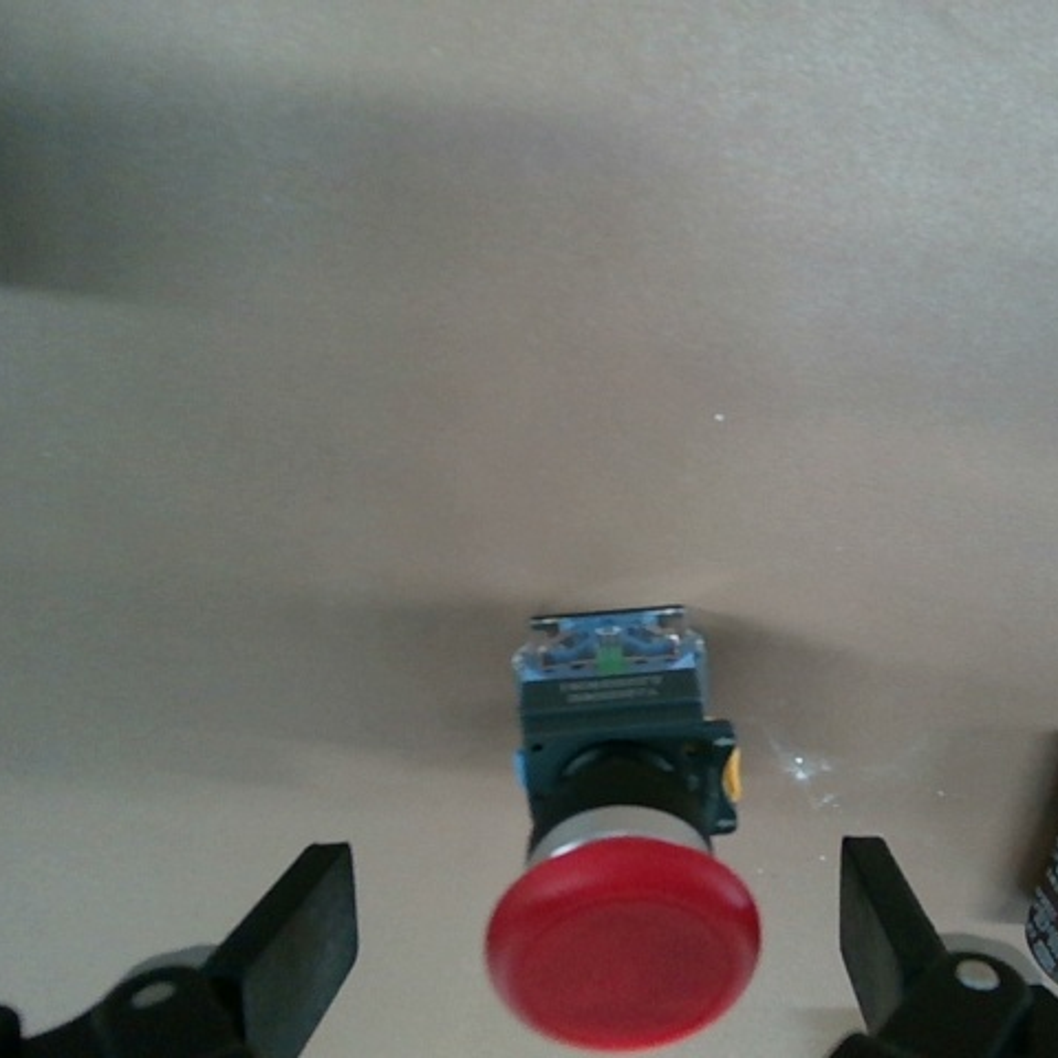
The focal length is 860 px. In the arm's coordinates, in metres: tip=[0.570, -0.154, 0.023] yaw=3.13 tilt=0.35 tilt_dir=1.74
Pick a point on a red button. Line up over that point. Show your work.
Red button: pixel (622, 937)
Where the gripper would land: (599, 752)
Offset right in the picture ≈ 0.004 m
Offset up in the picture ≈ 0.030 m (measured in the arm's xy plane; from this camera angle, the point appears below the landing spot)
Picture right, in the arm's axes = (cos(yaw), sin(yaw)) = (cos(3.13), sin(3.13)) = (-1.000, 0.012)
Picture up, in the arm's axes = (-sin(yaw), cos(yaw)) = (-0.012, -1.000)
Move = offset right * picture right + offset up * picture up = 0.004 * (-1.000, 0.012) + 0.030 * (-0.012, -1.000) = (-0.004, -0.030) m
Target = tip + move = (0.570, -0.154) + (-0.004, -0.030) = (0.566, -0.184) m
Distance to move = sqrt((-0.004)^2 + (-0.030)^2) = 0.030 m
Lined up to begin with (within 0.02 m)? 0.030 >= 0.02, so no
